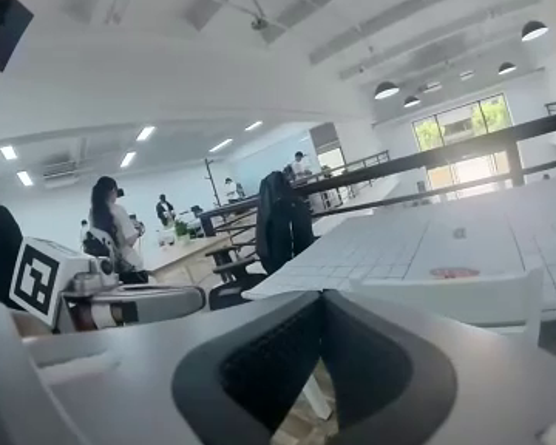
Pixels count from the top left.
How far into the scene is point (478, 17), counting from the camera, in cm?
~236.6 cm
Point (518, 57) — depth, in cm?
~265.7 cm
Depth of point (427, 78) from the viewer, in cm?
~434.9 cm
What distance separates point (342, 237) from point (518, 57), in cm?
~633.7 cm
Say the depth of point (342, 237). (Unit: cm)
~109.9 cm
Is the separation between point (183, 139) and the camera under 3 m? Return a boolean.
False
